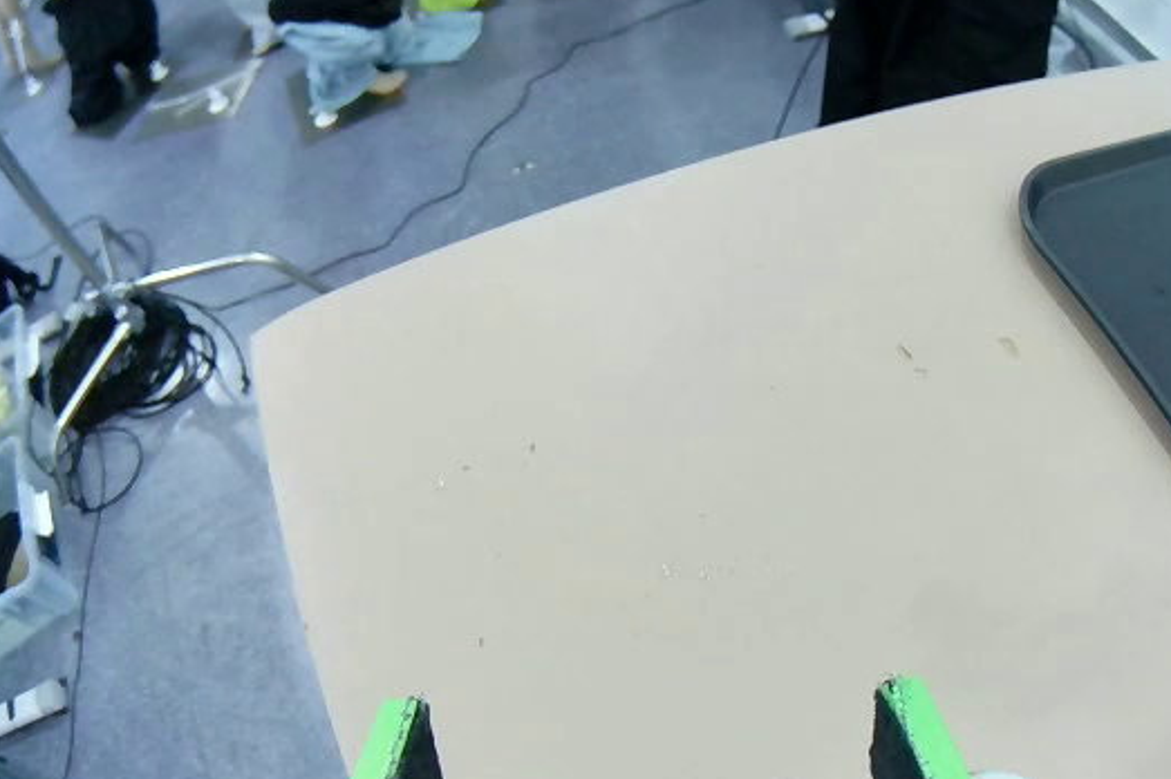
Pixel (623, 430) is 0 mm above the table.
